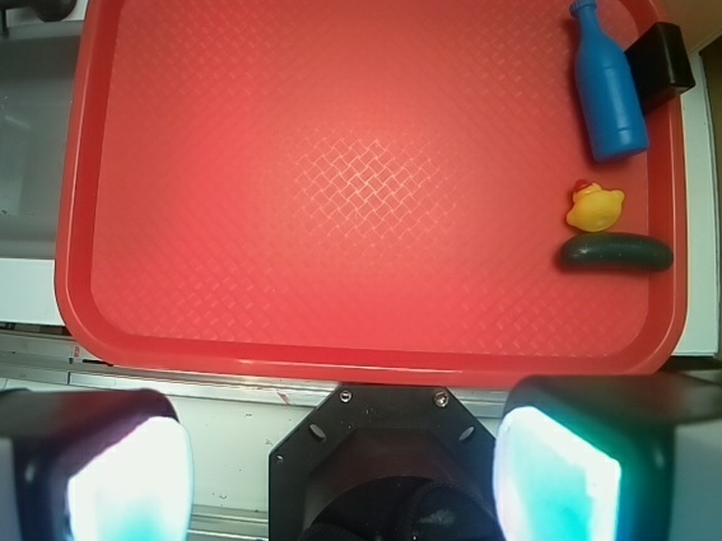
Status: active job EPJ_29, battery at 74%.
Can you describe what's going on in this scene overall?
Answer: A large tray with a textured surface takes up most of the view, with a few small objects gathered along its right side and the rest left empty. Parts of a gripper show at the bottom edge, with bright light glowing on its two fingers.
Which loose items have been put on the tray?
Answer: A bottle, a rubber duck, a cucumber and a box.
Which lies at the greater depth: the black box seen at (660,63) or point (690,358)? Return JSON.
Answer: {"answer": "point (690,358)"}
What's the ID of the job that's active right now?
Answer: The active job is EPJ_29.
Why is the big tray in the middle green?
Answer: The big tray in the middle is actually red, not green.
